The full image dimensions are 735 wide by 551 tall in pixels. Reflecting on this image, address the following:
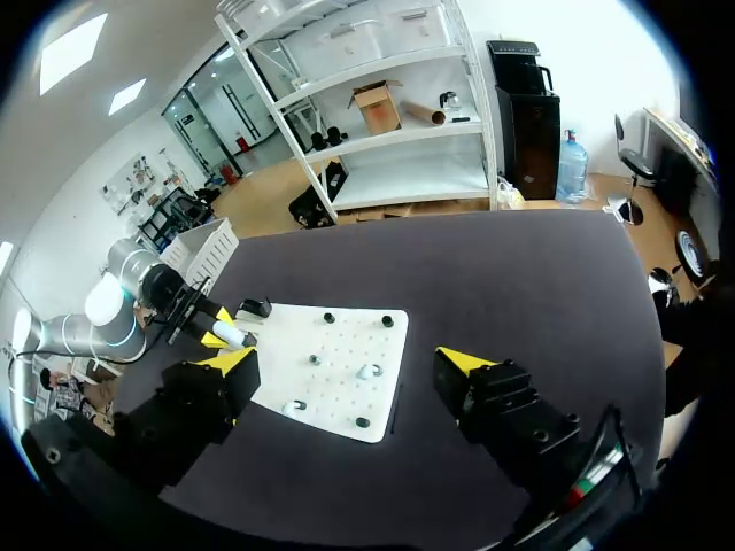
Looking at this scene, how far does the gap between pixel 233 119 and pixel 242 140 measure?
1.428 ft

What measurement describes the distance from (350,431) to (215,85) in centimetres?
457.0

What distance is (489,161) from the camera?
1078 millimetres

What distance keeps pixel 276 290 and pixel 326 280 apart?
0.330 feet

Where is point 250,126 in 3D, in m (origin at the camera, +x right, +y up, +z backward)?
(-1.670, 2.307, -3.225)

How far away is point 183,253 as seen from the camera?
0.70m

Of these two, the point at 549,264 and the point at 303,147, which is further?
the point at 303,147

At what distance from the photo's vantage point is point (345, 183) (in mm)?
1870

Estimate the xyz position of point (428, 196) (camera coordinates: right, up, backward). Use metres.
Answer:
(0.471, 0.445, -1.424)

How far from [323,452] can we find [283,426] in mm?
65

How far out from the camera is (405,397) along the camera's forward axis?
226 mm

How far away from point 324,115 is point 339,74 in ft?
2.28

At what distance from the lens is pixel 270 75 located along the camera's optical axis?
239.5cm

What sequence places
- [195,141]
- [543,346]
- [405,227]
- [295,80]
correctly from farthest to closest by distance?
[195,141] → [295,80] → [405,227] → [543,346]

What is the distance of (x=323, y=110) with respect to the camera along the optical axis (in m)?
1.53

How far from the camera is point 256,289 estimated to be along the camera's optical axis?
0.44 m

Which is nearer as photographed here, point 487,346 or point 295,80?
point 487,346

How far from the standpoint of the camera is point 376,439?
201mm

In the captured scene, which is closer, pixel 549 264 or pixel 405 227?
pixel 549 264

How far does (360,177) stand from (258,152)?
9.316 feet

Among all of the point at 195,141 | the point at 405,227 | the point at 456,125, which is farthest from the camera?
the point at 195,141

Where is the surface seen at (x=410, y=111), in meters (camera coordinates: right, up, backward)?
(0.355, 0.971, -1.255)

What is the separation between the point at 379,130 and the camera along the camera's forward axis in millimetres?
1179
